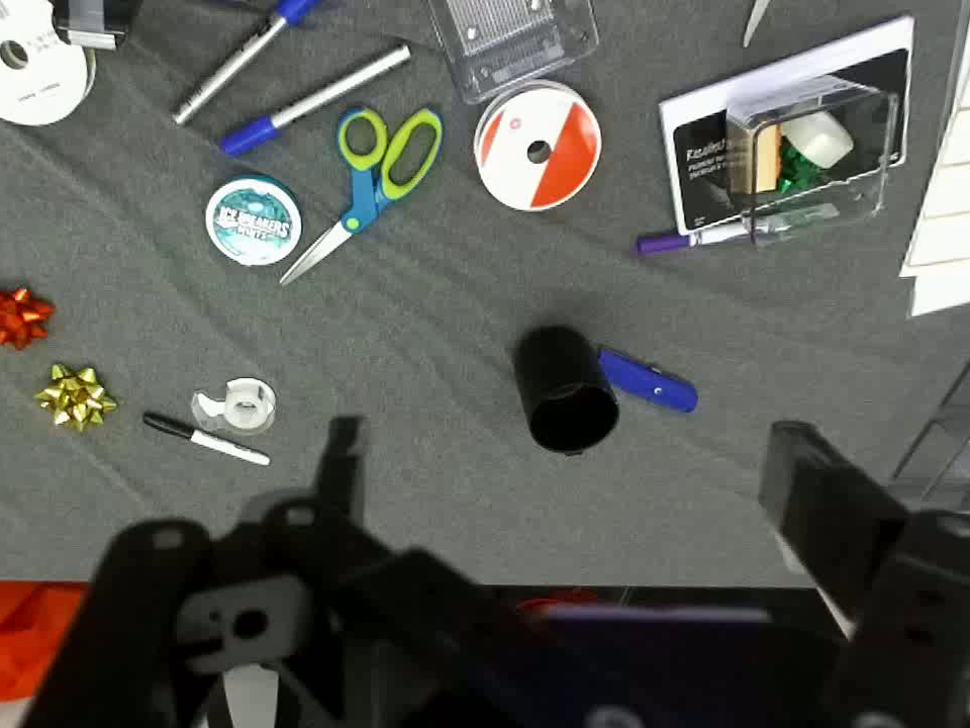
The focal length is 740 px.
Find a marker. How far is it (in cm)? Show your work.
Location: (206, 437)
Edge pixels: (142, 416), (269, 462)
Apparent size = sqrt((269 - 142)**2 + (462 - 416)**2) = 135 px
Physical size ~ 13.9 cm
Depth = focal length * physical size / apparent size = 740 * 13.9 / 135 = 76.2 cm
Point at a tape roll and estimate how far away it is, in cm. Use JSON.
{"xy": [247, 404], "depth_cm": 75.7}
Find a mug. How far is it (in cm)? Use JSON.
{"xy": [561, 378], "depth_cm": 65.9}
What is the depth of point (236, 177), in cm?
61.8
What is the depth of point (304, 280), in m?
0.681
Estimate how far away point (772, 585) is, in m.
1.029
